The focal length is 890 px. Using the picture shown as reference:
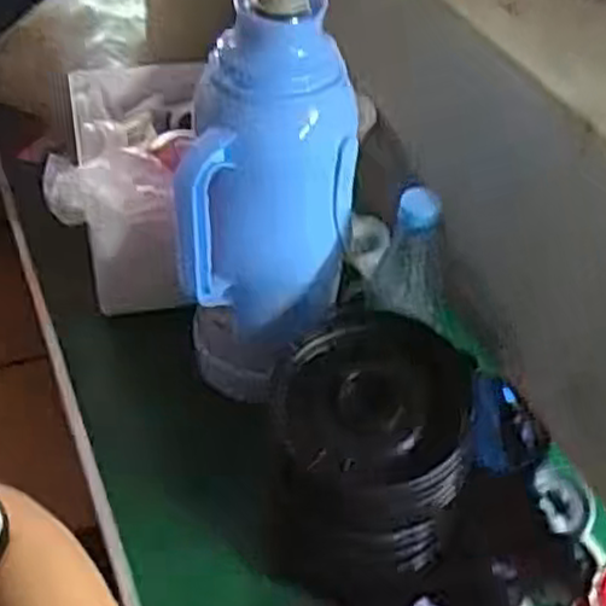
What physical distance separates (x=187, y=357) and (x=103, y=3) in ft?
1.583

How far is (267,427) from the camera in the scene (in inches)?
30.90

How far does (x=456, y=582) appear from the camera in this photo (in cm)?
67.5

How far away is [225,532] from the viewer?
29.83 inches

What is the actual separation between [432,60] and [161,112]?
1.066 ft

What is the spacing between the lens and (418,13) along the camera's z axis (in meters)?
0.737

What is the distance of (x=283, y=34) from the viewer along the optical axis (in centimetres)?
61.4

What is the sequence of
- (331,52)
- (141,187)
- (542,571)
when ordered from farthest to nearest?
1. (141,187)
2. (542,571)
3. (331,52)

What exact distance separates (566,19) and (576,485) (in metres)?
0.397

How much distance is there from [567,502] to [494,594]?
0.373ft

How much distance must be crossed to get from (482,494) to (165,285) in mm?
342

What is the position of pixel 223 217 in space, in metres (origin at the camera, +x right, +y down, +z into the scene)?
(-0.060, -0.065, 0.673)

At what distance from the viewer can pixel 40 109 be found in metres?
1.040

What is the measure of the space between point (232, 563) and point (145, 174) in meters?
0.335

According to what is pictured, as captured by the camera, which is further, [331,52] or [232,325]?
[232,325]

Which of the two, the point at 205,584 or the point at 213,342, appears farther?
the point at 213,342

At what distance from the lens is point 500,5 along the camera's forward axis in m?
0.726

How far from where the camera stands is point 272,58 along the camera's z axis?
628mm

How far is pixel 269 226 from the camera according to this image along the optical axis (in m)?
0.671

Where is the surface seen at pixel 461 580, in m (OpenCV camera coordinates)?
(0.120, 0.210, 0.673)

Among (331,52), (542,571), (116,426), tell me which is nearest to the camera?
(331,52)

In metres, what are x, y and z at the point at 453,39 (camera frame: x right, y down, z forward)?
(0.129, -0.227, 0.768)

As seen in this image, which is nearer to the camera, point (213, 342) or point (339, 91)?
point (339, 91)
